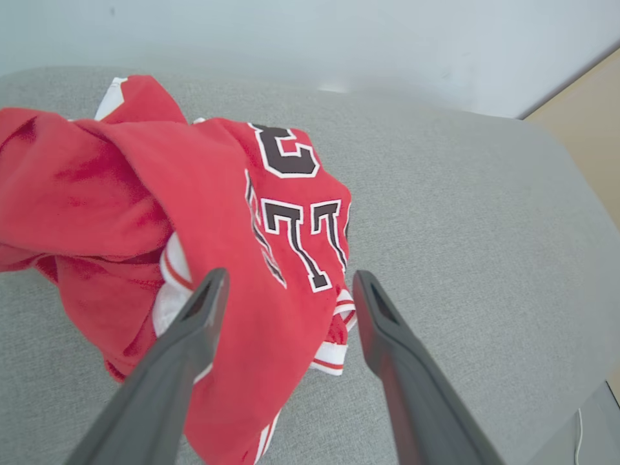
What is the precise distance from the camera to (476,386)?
0.859 ft

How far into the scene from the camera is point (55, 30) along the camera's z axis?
44.2cm

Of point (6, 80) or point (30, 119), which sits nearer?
point (30, 119)

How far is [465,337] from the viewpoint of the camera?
0.279 meters

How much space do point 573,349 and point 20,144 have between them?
492 mm

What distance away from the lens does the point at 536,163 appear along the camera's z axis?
0.499m

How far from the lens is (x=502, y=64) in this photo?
729 mm

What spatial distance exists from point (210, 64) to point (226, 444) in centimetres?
60.3

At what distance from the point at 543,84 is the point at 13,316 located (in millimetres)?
1092

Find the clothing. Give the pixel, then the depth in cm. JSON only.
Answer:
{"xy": [139, 212], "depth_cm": 12.5}

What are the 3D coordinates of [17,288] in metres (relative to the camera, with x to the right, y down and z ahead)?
(-0.196, 0.037, 0.192)

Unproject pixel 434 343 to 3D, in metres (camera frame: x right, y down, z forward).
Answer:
(0.105, 0.094, 0.263)

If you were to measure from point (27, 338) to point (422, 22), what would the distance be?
712 millimetres

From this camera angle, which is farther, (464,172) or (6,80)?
(464,172)

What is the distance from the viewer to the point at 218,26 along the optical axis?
20.07 inches

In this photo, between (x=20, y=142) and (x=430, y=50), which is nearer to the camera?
(x=20, y=142)

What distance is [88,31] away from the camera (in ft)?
1.508

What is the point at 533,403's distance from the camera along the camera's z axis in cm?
28.0
